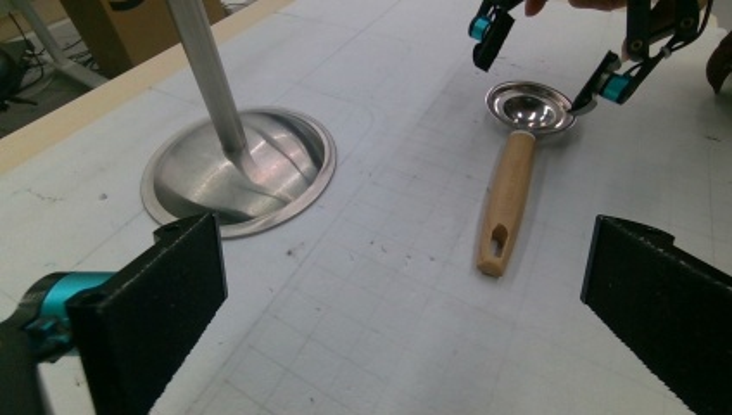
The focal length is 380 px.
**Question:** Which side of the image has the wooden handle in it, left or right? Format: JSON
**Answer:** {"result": "right"}

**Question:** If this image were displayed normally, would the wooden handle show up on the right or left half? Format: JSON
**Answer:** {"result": "right"}

